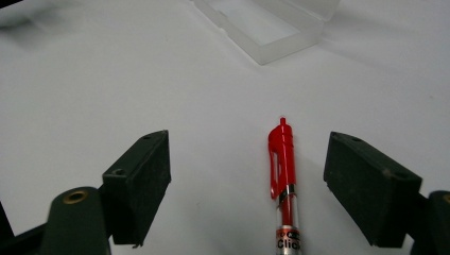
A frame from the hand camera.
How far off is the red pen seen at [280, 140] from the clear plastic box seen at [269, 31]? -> About 158 mm
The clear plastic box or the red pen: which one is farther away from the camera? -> The clear plastic box
